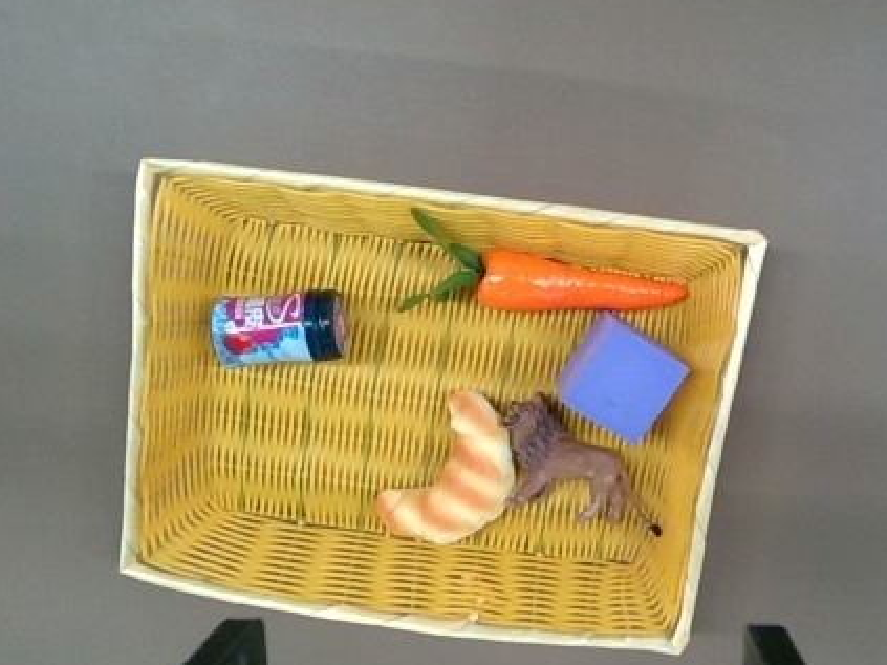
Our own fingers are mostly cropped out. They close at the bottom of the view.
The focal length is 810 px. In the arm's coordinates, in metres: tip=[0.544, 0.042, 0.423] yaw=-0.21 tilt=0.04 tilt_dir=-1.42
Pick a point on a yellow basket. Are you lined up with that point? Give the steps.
Yellow basket: at (139, 387)
Where the gripper would land: (537, 339)
Error right in the picture ≈ -0.256 m
Error up in the picture ≈ -0.019 m
Picture right, in the arm's axes = (cos(yaw), sin(yaw)) = (cos(-0.21), sin(-0.21)) = (0.978, -0.208)
Picture up, in the arm's axes = (-sin(yaw), cos(yaw)) = (0.208, 0.978)
Move = error right · picture right + error up · picture up = -0.256 · (0.978, -0.208) + (-0.019) · (0.208, 0.978) = (-0.254, 0.035) m
Goal = tip + move = (0.544, 0.042) + (-0.254, 0.035) = (0.290, 0.077) m
Distance to move = √((-0.254)² + 0.035²) = 0.256 m
Lined up (within 0.02 m)? 0.256 ≥ 0.02, so no
